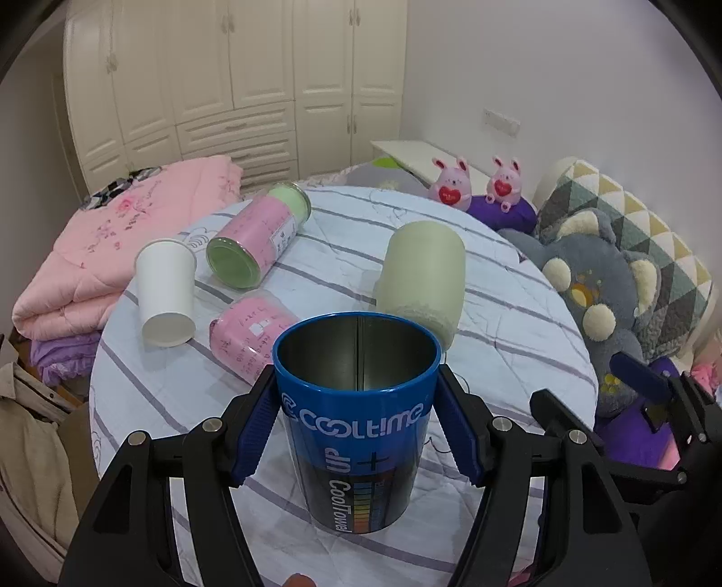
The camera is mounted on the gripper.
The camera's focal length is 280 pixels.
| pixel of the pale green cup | x=424, y=276 |
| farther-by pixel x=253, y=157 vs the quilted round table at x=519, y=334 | 1.355 metres |
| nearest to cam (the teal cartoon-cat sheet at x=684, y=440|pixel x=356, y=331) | Not visible |
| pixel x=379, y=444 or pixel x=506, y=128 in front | Pixel x=379, y=444 |
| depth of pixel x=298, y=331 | 0.118 metres |
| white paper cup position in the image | x=165, y=289 |
